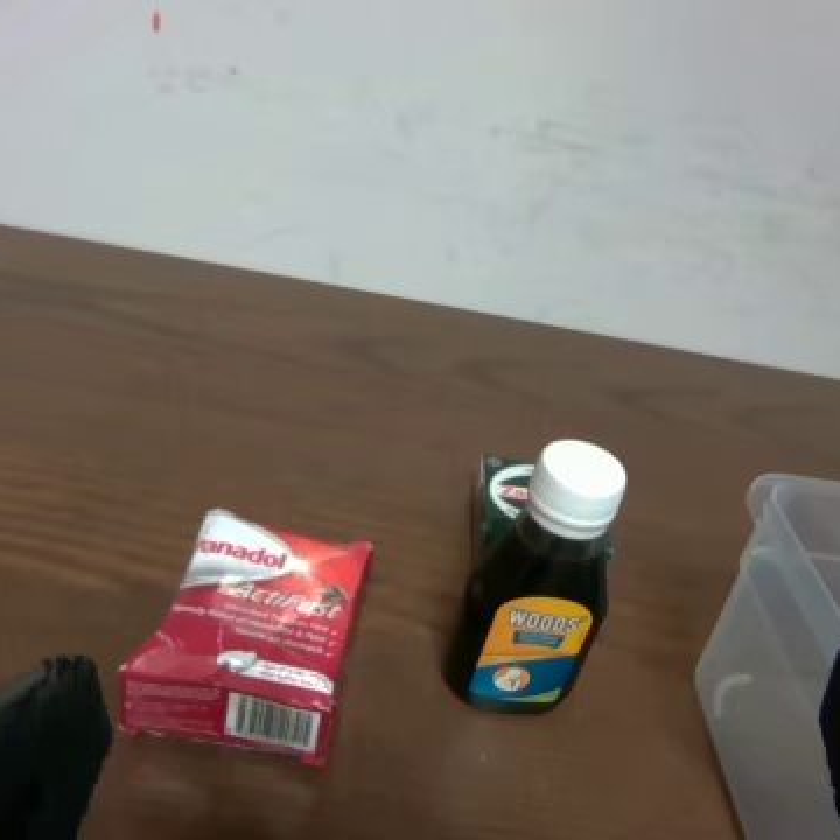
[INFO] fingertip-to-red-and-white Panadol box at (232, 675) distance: 172 mm
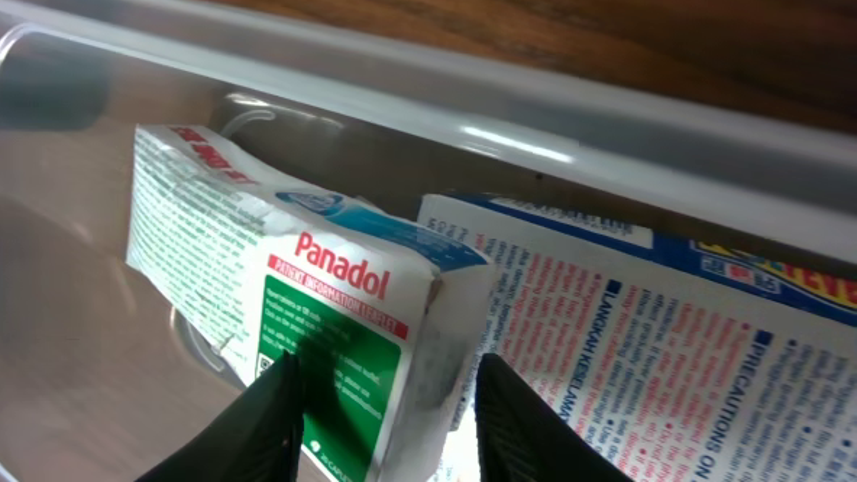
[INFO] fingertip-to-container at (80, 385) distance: 198 mm
